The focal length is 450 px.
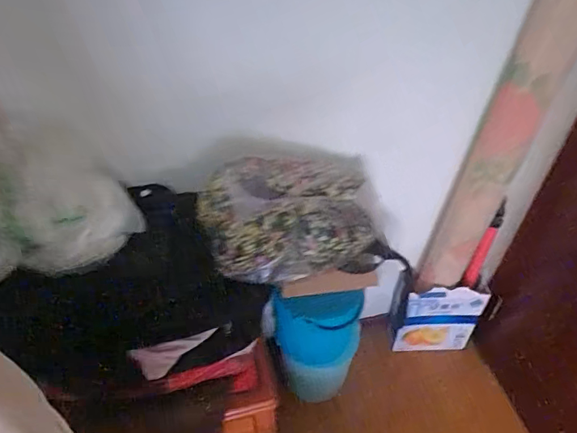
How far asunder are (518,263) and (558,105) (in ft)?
2.07

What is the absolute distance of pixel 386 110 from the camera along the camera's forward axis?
35.08 inches

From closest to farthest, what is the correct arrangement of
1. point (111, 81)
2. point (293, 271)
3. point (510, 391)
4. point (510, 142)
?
point (111, 81), point (293, 271), point (510, 142), point (510, 391)

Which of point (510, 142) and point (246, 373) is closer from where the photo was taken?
point (246, 373)

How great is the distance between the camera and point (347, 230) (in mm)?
967

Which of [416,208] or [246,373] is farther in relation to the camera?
[416,208]

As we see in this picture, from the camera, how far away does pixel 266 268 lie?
0.91 m

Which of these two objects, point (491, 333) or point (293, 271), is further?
point (491, 333)

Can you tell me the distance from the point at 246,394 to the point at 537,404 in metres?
1.01

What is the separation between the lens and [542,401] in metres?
1.42

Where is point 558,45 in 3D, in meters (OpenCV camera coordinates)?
(0.589, -0.375, 0.976)

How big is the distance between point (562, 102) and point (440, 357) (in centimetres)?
98.5

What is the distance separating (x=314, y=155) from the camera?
998 mm

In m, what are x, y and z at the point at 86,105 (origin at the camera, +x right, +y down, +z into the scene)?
(-0.348, -0.191, 0.769)

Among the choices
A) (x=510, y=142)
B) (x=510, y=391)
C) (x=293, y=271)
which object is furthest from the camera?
(x=510, y=391)

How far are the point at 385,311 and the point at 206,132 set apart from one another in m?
1.10

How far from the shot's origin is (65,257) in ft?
2.71

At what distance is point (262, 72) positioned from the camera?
65.5cm

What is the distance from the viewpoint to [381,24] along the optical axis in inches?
24.01

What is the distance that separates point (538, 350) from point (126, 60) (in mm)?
1491

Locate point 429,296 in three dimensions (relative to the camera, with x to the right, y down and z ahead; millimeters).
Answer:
(472, 268, 1491)

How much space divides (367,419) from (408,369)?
234 millimetres

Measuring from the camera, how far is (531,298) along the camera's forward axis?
58.34 inches
